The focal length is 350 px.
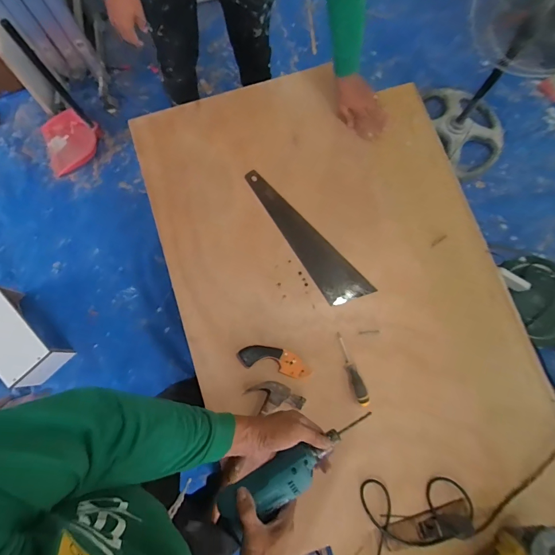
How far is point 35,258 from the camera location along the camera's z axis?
59.94 inches

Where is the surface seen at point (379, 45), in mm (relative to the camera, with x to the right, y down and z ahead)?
(511, -1161, 1753)

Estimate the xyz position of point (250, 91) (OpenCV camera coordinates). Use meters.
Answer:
(-0.075, -0.515, 0.972)

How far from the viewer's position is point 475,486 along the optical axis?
2.696 feet

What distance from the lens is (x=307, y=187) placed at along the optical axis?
963 millimetres

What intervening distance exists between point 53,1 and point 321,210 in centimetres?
134.6

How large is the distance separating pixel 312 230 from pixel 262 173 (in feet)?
0.69

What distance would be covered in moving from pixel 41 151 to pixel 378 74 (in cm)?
171.0

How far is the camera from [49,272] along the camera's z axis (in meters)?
1.51

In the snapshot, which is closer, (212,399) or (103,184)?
(212,399)

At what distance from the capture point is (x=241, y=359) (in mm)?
817

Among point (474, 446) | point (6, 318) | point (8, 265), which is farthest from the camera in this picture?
point (8, 265)

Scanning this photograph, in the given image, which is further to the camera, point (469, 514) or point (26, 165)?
point (26, 165)

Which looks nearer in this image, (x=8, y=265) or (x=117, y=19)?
(x=117, y=19)

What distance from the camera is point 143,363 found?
4.793 ft

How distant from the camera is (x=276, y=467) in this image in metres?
0.55

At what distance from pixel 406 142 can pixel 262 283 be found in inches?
20.56

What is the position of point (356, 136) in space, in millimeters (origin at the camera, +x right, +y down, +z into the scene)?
(212, -379, 942)

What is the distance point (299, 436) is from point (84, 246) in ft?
4.62

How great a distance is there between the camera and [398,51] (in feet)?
5.70

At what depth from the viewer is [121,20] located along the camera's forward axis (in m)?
0.91

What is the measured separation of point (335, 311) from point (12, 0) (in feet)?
5.38

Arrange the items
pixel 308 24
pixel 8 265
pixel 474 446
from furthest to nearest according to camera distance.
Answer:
pixel 308 24
pixel 8 265
pixel 474 446
